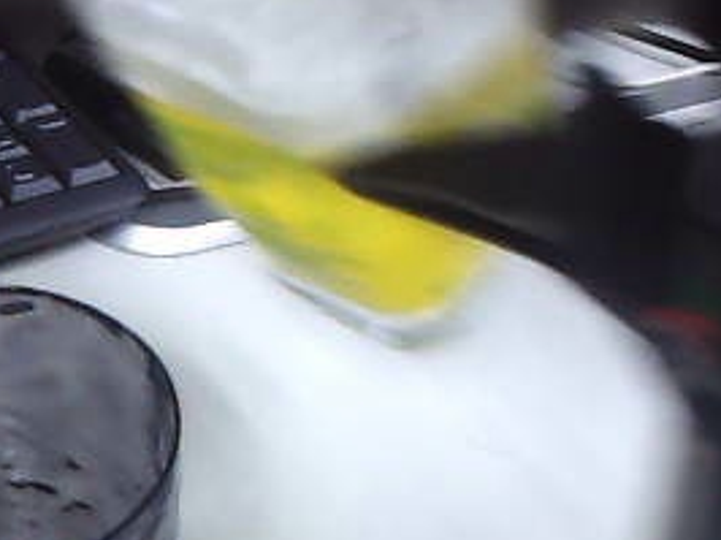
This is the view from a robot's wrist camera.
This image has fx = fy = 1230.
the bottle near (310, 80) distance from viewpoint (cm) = 19.8
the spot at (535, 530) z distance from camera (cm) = 34.0
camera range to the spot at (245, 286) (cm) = 40.9
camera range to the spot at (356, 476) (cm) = 34.9
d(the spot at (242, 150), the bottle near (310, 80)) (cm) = 2.5
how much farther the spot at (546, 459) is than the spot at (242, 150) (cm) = 14.5
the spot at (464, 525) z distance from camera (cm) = 33.8
